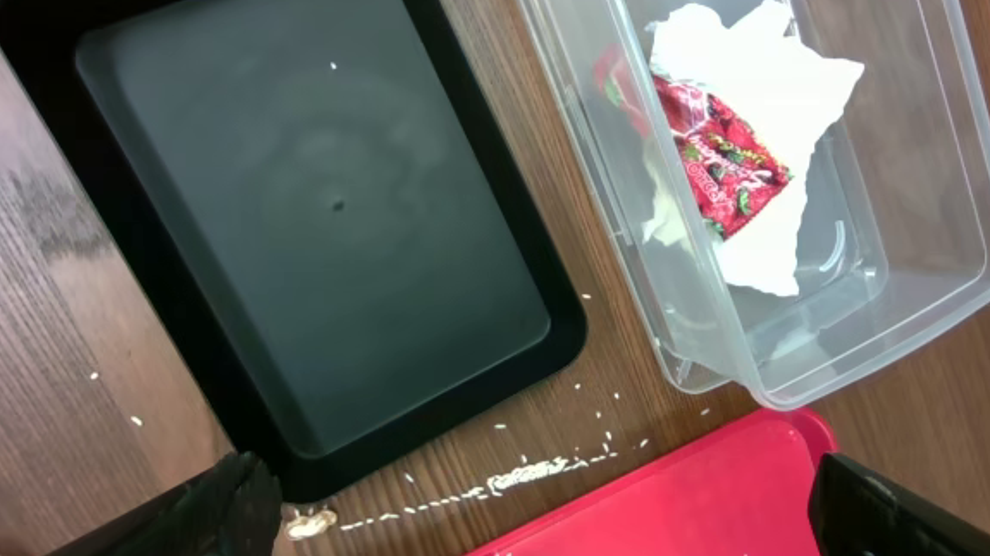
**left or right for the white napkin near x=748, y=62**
right

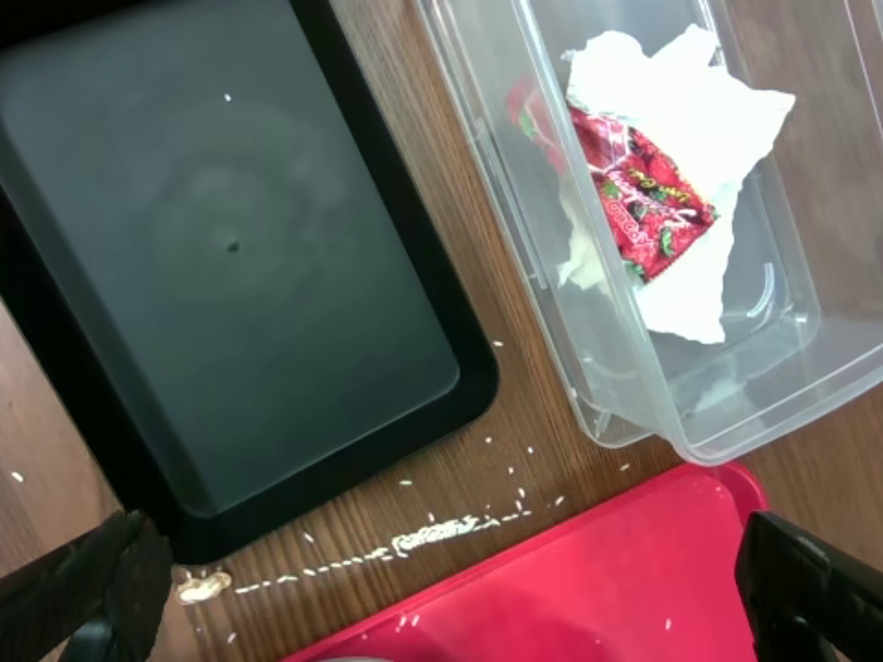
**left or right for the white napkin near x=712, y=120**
right

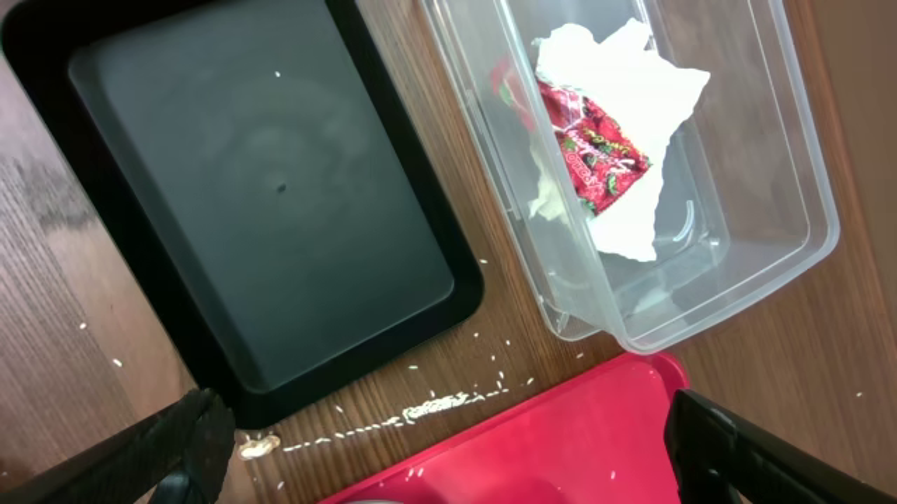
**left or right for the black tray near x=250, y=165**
left

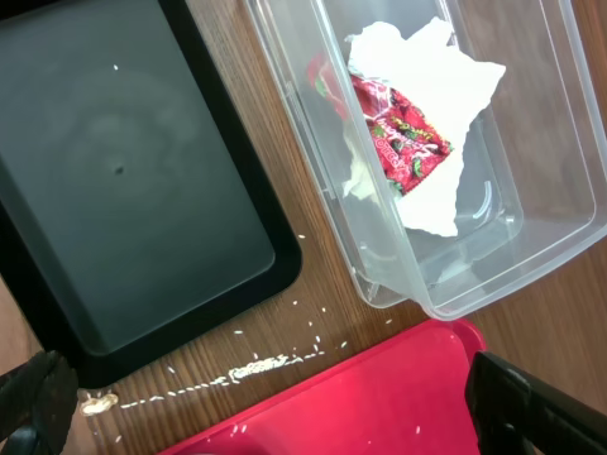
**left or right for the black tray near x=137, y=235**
left

